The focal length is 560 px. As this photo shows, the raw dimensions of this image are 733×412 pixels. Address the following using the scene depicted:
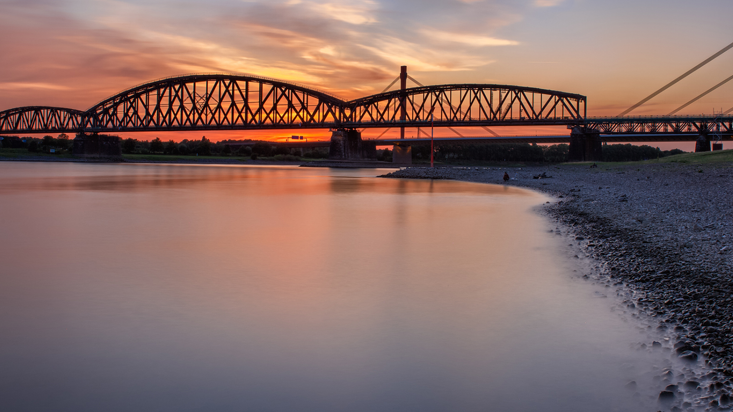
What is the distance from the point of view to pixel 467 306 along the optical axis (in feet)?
33.3

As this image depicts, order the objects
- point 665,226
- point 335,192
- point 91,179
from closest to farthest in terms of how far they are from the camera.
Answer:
point 665,226, point 335,192, point 91,179

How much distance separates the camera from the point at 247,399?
610 centimetres

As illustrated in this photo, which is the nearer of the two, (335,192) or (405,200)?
(405,200)

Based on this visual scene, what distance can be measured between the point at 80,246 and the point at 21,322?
9.39 metres

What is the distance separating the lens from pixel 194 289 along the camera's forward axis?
11.8 metres

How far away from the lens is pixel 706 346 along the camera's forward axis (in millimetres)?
6890

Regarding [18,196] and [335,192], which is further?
[335,192]

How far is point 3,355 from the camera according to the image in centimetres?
764

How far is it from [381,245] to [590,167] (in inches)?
2347

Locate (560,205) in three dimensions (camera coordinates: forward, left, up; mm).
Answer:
(28685, -10123, 22)

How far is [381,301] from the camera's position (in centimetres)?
1079

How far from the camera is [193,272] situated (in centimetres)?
1367

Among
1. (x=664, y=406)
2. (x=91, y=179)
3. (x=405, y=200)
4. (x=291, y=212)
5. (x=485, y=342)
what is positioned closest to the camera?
(x=664, y=406)

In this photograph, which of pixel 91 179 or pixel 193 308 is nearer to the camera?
pixel 193 308

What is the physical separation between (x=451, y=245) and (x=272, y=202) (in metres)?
19.8

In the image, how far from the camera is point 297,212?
29.4 m

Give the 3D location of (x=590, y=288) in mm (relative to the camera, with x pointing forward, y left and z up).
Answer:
(10824, -4423, -1632)

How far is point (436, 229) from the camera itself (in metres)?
22.2

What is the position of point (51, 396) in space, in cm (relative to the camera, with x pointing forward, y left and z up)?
(623, 343, -208)

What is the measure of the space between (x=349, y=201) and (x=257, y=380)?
1206 inches

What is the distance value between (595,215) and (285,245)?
39.0ft

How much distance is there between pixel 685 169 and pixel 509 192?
1423cm
